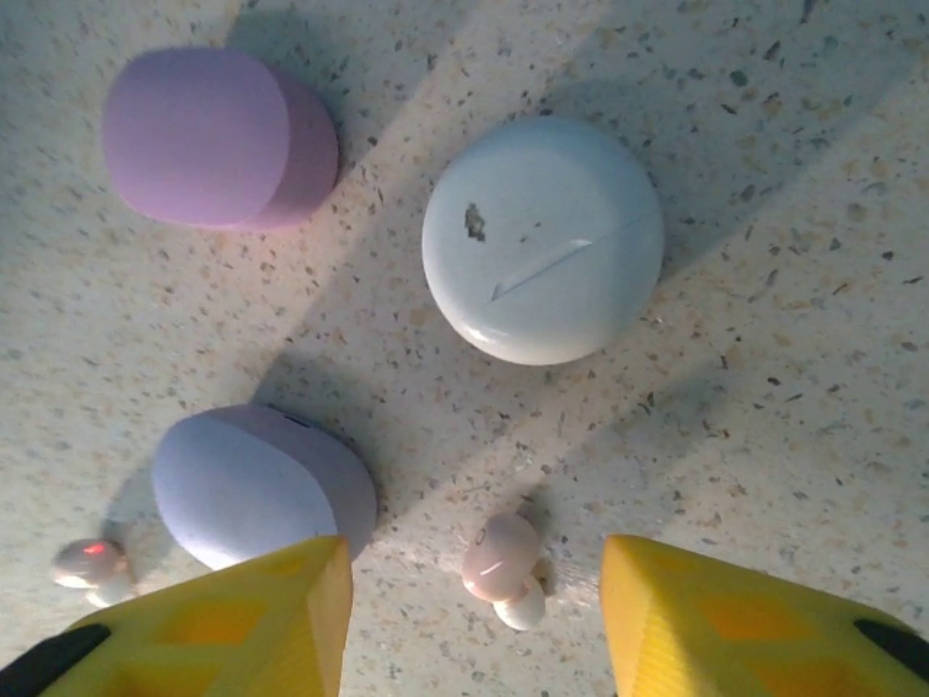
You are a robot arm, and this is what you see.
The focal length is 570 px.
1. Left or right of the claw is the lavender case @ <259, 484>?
left
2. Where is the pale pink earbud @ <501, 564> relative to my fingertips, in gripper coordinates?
0.6 cm to the right / 2.8 cm down / 2.7 cm forward
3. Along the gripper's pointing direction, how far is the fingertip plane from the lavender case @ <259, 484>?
around 3.8 cm
